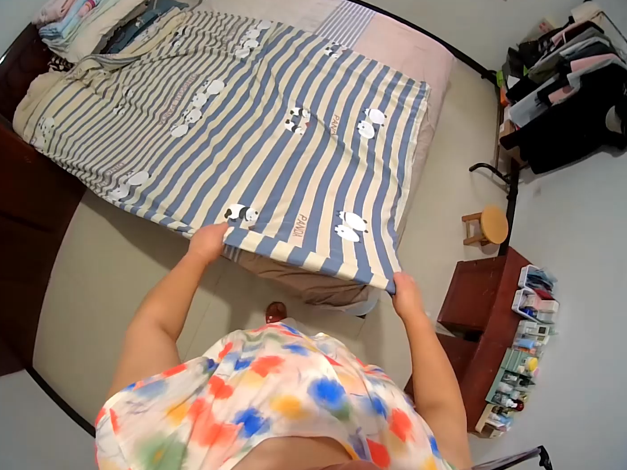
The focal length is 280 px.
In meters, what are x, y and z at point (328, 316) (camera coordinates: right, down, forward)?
(0.082, 0.458, 1.488)

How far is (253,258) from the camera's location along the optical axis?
1.04m

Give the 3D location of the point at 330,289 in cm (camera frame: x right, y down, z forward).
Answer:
(6.3, 20.7, 102.5)

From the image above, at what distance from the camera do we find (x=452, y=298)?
1.42 m

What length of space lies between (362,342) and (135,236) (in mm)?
1329

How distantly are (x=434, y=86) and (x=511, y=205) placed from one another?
1043mm

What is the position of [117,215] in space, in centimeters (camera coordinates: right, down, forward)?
(-99.0, -9.9, 112.9)

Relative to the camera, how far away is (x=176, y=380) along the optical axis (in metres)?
0.23

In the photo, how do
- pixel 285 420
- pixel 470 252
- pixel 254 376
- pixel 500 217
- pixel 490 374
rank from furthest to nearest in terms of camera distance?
pixel 470 252 > pixel 500 217 > pixel 490 374 > pixel 254 376 > pixel 285 420

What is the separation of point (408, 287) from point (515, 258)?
93.3 cm

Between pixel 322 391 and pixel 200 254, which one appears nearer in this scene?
pixel 322 391

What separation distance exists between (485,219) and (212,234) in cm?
140.8

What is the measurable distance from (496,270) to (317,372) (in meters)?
1.23

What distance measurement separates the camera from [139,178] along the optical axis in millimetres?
805

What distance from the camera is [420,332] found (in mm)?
495

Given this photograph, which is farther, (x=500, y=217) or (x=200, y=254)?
(x=500, y=217)

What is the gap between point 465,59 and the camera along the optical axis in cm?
177.1

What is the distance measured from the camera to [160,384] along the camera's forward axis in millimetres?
211

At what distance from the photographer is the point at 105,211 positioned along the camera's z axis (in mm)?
1178

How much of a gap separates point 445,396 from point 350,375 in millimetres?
213

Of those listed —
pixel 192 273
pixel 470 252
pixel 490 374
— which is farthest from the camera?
pixel 470 252

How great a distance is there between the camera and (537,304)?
3.242 feet

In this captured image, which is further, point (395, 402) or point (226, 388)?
point (395, 402)
